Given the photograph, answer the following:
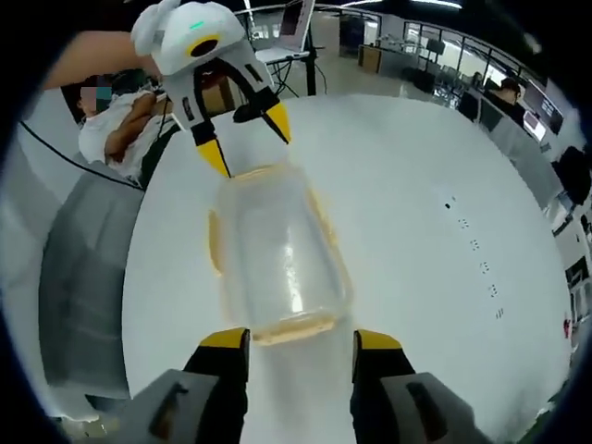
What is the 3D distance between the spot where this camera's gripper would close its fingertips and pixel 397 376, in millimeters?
76

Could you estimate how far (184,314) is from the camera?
0.21 m

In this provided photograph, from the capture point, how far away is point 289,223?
0.27 m

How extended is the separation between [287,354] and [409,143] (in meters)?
0.47

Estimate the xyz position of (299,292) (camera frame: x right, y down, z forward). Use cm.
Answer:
(0.2, 6.6, 22.0)

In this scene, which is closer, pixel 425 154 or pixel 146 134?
pixel 425 154

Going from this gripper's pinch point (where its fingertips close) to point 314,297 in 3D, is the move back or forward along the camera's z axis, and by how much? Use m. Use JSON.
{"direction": "forward", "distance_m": 0.088}

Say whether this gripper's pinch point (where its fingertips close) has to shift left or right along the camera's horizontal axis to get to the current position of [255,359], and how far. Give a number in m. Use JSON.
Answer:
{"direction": "left", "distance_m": 0.058}

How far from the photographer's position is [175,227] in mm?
284

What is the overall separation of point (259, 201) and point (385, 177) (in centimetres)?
21.7

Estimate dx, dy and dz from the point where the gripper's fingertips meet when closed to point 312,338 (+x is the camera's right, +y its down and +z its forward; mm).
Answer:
(5, 56, 66)

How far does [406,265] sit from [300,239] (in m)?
0.15

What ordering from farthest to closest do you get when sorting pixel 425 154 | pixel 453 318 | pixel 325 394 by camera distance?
1. pixel 425 154
2. pixel 453 318
3. pixel 325 394

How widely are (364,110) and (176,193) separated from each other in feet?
1.70

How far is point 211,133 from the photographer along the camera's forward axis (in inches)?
6.35

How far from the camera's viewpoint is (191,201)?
1.015ft

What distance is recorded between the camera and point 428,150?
34.5cm

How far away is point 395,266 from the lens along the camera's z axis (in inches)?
8.87

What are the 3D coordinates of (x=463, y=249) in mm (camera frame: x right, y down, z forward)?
(264, 20, 225)

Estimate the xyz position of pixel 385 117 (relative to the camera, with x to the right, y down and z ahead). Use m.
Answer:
(0.238, -0.322, 0.418)

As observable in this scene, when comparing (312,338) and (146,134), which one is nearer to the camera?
(312,338)

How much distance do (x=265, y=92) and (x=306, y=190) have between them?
0.17 meters

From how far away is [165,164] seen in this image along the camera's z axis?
392 millimetres

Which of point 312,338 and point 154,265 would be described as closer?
point 312,338

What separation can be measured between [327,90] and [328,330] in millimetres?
3183

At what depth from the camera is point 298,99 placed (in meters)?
0.49

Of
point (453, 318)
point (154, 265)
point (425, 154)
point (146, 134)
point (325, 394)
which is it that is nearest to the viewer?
point (325, 394)
